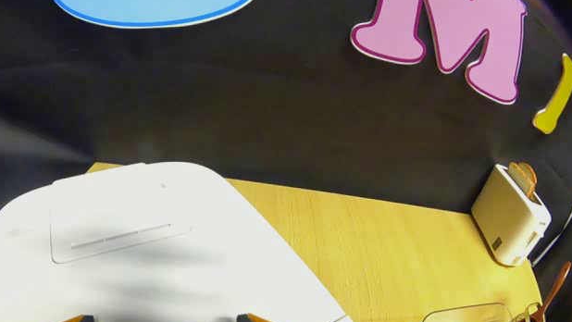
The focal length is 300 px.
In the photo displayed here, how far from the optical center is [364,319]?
397 millimetres

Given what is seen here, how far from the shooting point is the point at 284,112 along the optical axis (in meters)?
0.454

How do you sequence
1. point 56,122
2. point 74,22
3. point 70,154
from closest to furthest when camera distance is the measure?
1. point 74,22
2. point 56,122
3. point 70,154

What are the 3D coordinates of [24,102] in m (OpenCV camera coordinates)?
(-0.434, -0.142, 0.360)

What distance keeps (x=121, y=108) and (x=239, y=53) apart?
0.707ft

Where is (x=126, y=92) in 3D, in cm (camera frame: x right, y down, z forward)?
(-23.1, -12.6, 39.4)

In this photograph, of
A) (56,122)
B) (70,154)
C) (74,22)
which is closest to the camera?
(74,22)

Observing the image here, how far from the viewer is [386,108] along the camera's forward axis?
45.5cm

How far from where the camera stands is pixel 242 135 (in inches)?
19.04

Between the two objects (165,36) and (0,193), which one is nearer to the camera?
(165,36)

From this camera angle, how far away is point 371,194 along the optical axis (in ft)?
2.036

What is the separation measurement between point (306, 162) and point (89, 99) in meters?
0.392

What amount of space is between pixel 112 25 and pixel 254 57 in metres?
0.193

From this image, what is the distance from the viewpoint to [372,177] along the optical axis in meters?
0.576

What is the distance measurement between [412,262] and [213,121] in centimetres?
46.7

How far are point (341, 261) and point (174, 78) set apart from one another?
1.387ft

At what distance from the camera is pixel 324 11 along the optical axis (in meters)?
0.341

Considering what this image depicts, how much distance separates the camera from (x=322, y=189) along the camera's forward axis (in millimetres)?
602

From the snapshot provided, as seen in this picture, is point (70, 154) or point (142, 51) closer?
point (142, 51)

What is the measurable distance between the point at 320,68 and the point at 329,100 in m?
0.059

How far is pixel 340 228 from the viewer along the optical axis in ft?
1.803

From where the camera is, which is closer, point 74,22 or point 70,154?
point 74,22

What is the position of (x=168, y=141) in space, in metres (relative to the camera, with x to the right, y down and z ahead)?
(-0.199, -0.042, 0.481)
